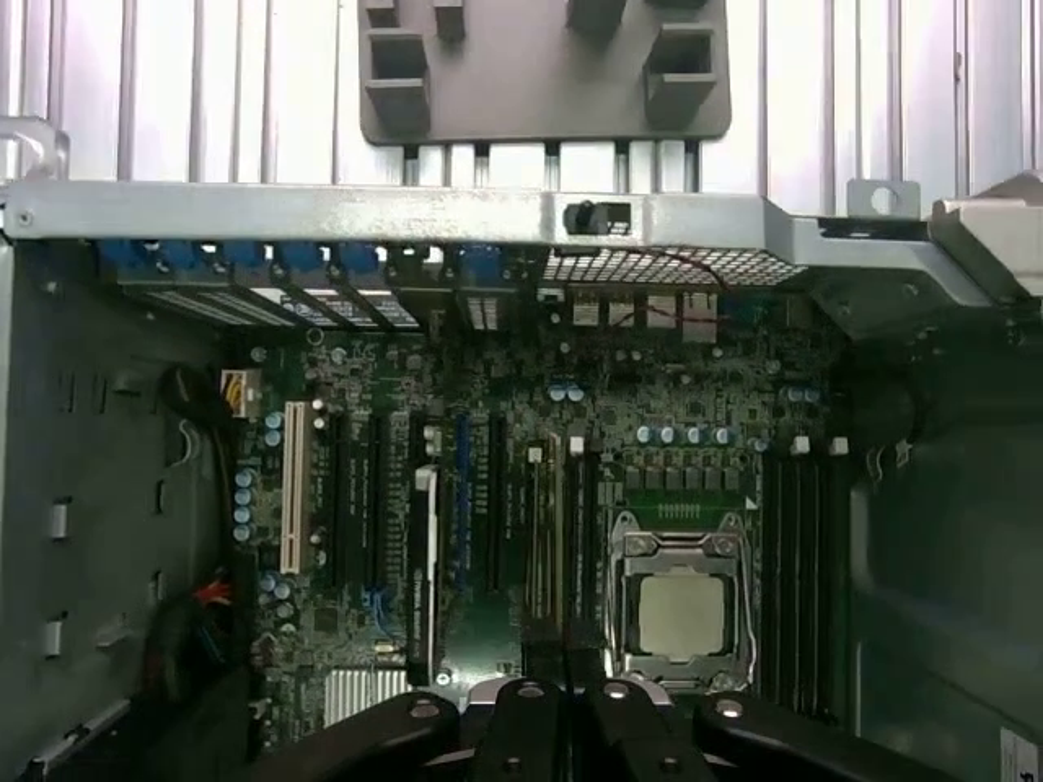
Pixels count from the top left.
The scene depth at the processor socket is 12.9 inches.
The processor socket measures 2.8 inches across.
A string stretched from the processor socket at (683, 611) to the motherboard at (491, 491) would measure 4.6 inches.
